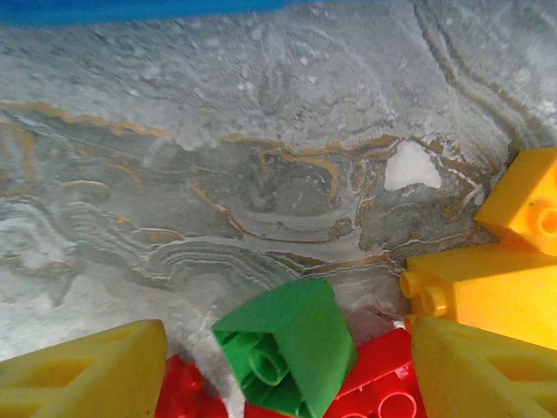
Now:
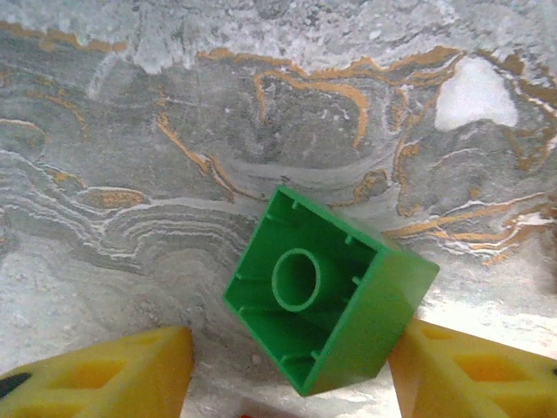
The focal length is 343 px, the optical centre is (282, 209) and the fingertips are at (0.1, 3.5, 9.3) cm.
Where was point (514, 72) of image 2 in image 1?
[437, 151]
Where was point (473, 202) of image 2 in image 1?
[413, 240]
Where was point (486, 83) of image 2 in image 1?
[418, 158]
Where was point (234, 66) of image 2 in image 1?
[245, 146]
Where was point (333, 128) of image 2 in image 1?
[314, 188]
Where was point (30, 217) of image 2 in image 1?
[95, 249]
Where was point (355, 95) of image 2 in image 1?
[328, 166]
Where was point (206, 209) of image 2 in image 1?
[223, 244]
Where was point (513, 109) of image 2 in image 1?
[438, 176]
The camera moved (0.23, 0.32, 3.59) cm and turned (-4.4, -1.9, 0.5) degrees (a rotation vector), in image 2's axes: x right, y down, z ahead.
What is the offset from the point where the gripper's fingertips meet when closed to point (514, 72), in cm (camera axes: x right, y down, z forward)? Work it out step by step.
In image 1: (437, 151)
Lens distortion: small
Corrected for the turn = (437, 151) rotated by (4.4, 1.9, -0.5) degrees = (453, 121)
Parallax in x = 453 - 514 = -61 px
Pixels from centre = 453 - 282 = 171 px
Depth = (focal length · move right - pixels from centre · move ahead) / parallax = (343 · 0.23 - 171 · 3.59) / (-61) = (78.89 - 613.89) / (-61) = -535 / (-61) = 8.8 cm
Right of the camera = (x - centre x) · depth / focal length = (514 - 282) · 8.8 / 343 = 6.0 cm
Down from the camera = (y - centre y) · depth / focal length = (72 - 209) · 8.8 / 343 = -3.5 cm
From the fingertips = (right, down, depth) - fingertips = (6.0, -3.5, 8.8) - (0.1, 3.5, 9.3) = (5.9, -7.0, -0.5) cm
Between the fingers? no
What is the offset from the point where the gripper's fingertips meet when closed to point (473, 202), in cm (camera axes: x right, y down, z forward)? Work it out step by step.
In image 1: (413, 240)
Lens distortion: small
Corrected for the turn = (413, 240) rotated by (4.4, 1.9, -0.5) degrees = (426, 213)
Parallax in x = 426 - 473 = -47 px
Pixels from centre = 426 - 282 = 144 px
Depth = (focal length · move right - pixels from centre · move ahead) / parallax = (343 · 0.23 - 144 · 3.59) / (-47) = (78.89 - 516.96) / (-47) = -438.07 / (-47) = 9.3 cm
Right of the camera = (x - centre x) · depth / focal length = (473 - 282) · 9.3 / 343 = 5.2 cm
Down from the camera = (y - centre y) · depth / focal length = (202 - 209) · 9.3 / 343 = -0.2 cm
From the fingertips = (right, down, depth) - fingertips = (5.2, -0.2, 9.3) - (0.1, 3.5, 9.3) = (5.1, -3.7, 0.0) cm
Between the fingers? no
